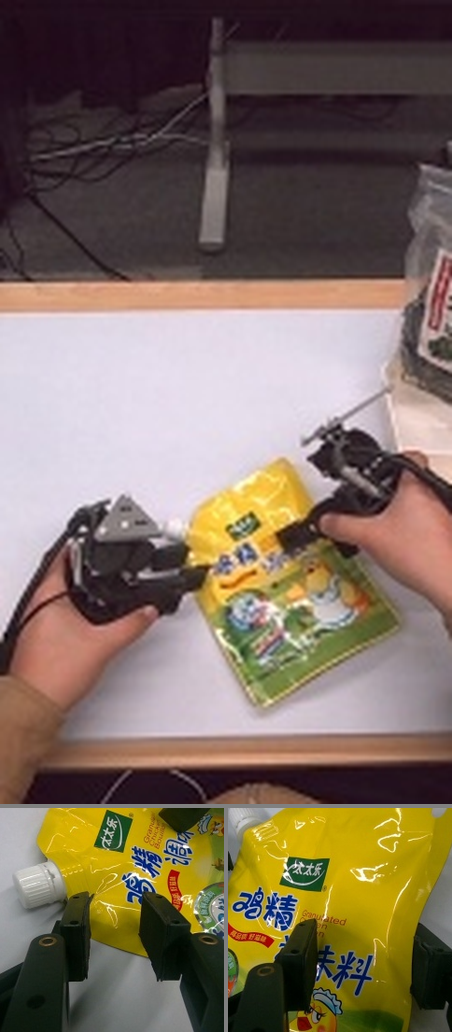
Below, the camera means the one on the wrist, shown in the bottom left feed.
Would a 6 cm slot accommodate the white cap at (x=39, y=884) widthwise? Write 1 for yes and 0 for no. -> 1
